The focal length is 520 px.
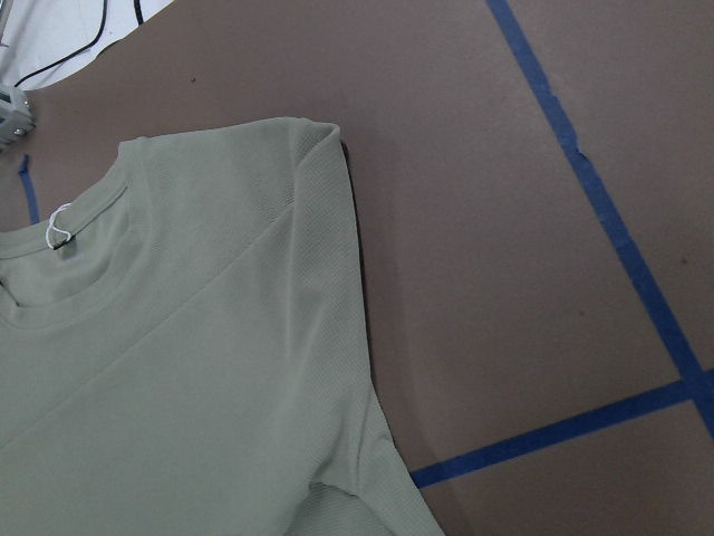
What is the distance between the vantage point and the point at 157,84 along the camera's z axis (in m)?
0.412

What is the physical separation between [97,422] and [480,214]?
1.026 ft

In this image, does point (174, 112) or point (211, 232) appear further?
point (174, 112)

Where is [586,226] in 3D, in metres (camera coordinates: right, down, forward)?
(0.123, -0.022, 0.280)

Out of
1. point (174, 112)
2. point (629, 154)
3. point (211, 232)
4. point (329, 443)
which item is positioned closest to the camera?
point (629, 154)

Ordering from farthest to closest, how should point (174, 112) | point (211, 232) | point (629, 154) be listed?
1. point (174, 112)
2. point (211, 232)
3. point (629, 154)

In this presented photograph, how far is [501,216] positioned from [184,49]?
284 mm

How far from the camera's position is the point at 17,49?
0.650 meters

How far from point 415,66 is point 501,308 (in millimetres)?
164

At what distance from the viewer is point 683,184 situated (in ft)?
0.870

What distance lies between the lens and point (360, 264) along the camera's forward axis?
12.82 inches

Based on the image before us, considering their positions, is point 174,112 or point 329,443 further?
point 174,112

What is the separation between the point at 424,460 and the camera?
0.958ft

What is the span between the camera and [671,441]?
25.1cm

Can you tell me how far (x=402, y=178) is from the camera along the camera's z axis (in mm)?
323

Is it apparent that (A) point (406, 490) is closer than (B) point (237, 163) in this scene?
Yes

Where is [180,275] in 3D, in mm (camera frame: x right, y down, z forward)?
(-130, 6, 375)

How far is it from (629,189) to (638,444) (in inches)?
5.16

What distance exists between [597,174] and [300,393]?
0.698 feet

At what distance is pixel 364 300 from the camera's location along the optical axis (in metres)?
0.321

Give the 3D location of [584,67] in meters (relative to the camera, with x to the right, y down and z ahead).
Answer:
(0.128, -0.113, 0.292)

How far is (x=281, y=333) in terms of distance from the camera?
1.104 feet

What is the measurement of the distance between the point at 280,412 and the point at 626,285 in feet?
0.703
